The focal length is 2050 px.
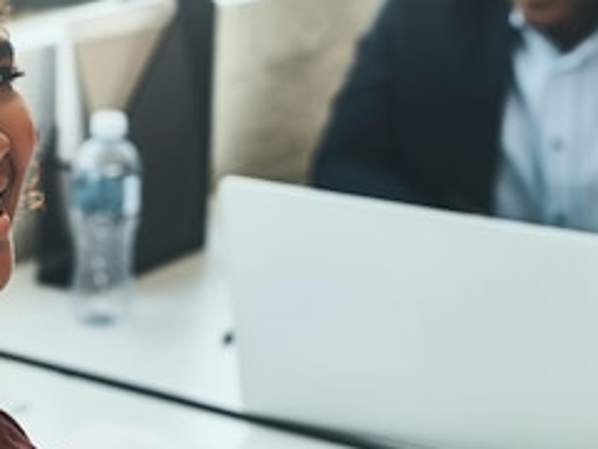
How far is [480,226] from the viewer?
1750 mm

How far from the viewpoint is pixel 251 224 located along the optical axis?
72.5 inches

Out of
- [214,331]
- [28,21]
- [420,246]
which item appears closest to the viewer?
[420,246]

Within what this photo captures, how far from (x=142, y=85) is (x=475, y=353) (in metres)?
0.70

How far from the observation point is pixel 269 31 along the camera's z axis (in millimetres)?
2967

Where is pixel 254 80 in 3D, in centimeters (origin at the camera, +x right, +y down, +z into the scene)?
(-6, -21, 294)

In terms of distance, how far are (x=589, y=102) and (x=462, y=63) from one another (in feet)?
0.56

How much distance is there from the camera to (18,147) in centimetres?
133

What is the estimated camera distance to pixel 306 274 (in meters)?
1.84

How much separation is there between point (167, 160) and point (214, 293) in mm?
184

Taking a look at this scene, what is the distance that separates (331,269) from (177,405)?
0.83ft

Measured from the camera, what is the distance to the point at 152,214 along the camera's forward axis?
238 centimetres

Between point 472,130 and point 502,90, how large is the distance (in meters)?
0.07

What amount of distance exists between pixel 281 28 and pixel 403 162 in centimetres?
41

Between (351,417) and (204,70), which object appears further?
(204,70)

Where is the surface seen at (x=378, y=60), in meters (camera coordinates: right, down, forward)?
(0.10, -0.21, 2.68)

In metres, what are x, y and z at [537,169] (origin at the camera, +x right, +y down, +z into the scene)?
(0.30, -0.07, 2.60)

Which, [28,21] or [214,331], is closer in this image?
[214,331]

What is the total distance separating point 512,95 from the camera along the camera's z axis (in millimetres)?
2580

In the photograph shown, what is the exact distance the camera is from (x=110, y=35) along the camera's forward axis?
2.34 metres

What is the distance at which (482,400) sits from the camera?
1825mm

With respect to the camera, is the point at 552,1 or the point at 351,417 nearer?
the point at 351,417

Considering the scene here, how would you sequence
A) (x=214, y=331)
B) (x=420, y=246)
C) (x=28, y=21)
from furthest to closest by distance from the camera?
(x=28, y=21)
(x=214, y=331)
(x=420, y=246)
